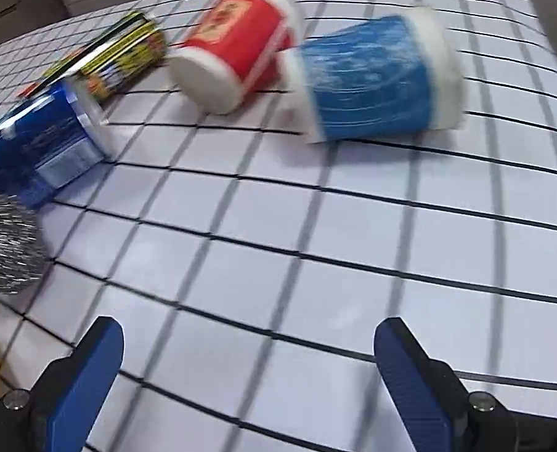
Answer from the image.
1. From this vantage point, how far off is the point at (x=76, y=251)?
19.4 centimeters.
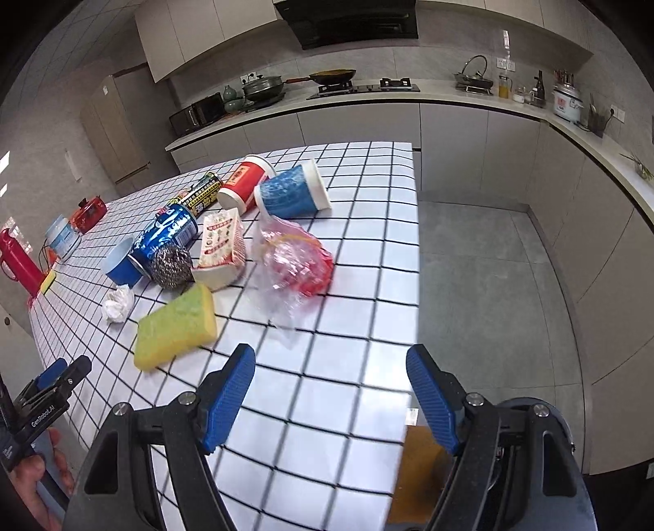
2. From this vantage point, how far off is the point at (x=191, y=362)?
20.7 centimeters.
